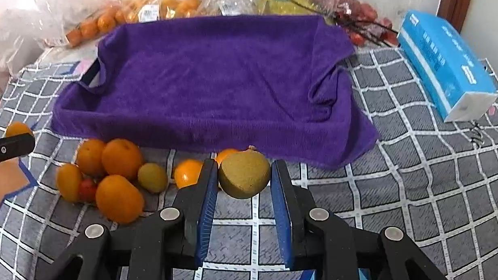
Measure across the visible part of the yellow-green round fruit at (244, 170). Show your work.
Actual span ≈ 2.4 cm
Edge pixels: (241, 150), (248, 198)
Span in the image = sqrt((248 - 241)^2 + (198 - 150)^2) = 49 px
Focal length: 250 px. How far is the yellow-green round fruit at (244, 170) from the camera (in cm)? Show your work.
Distance from the camera = focal length * actual span / span in the image = 250 * 2.4 / 49 = 12.2 cm
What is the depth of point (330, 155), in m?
0.21
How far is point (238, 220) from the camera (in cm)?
18.8
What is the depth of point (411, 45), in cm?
28.3
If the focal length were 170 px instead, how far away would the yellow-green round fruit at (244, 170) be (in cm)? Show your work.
Distance from the camera = focal length * actual span / span in the image = 170 * 2.4 / 49 = 8.3 cm
